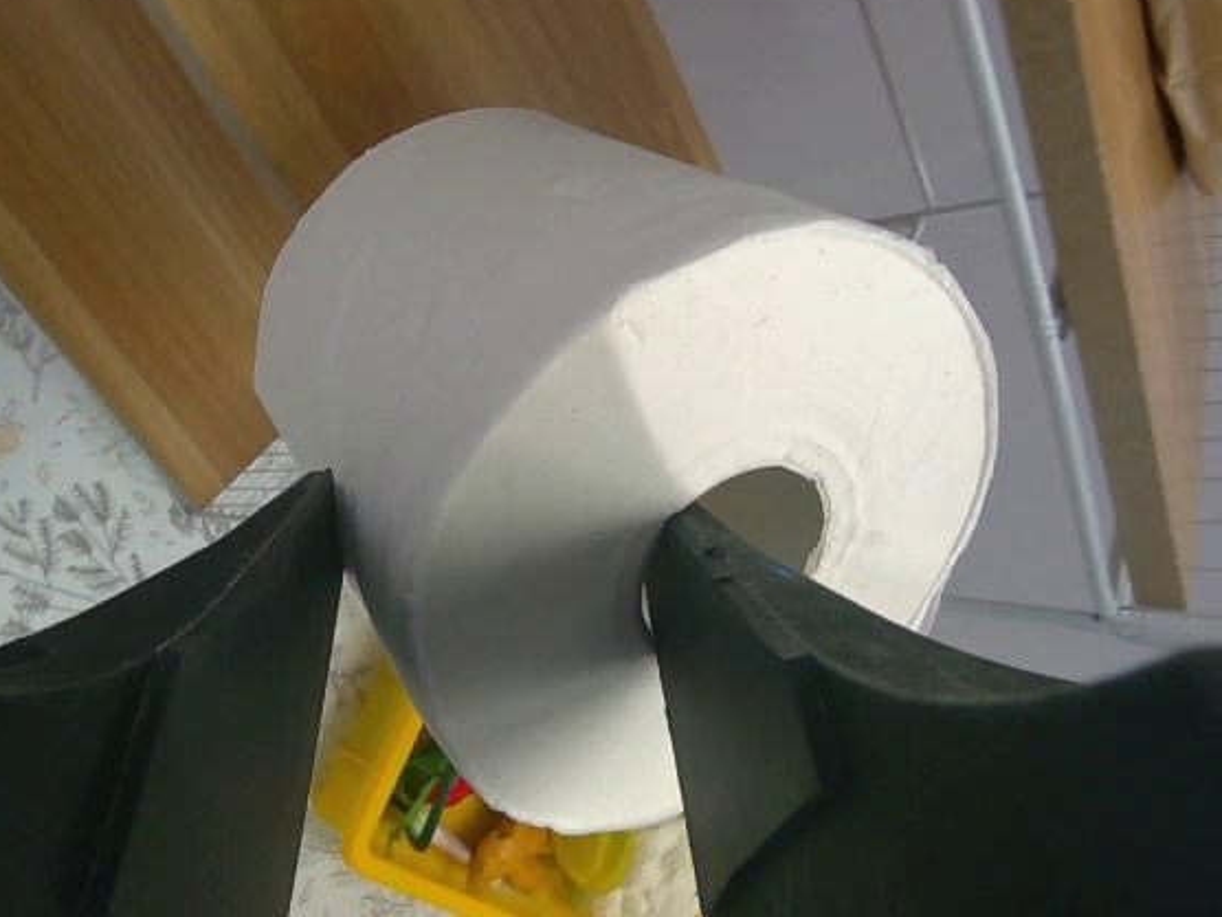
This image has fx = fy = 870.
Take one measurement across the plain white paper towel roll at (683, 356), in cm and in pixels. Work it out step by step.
Physical size ~ 8.8 cm
Opposite edges: (368, 604), (854, 223)
Apparent size = sqrt((854 - 368)**2 + (604 - 223)**2) = 618 px
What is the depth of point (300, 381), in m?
0.165
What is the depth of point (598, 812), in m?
0.144
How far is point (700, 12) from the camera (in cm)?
41.0
